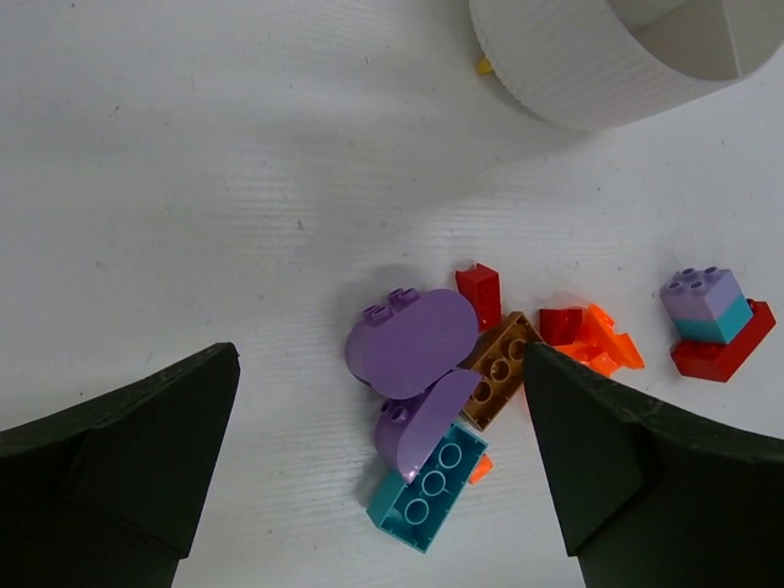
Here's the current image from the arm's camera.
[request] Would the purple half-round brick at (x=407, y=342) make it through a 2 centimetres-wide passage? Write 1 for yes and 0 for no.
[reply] 0
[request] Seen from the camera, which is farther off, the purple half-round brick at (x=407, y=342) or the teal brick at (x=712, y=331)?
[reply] The teal brick.
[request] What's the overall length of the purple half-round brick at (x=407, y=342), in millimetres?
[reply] About 63 millimetres.
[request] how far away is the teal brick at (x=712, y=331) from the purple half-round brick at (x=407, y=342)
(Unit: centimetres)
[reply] About 22 centimetres.
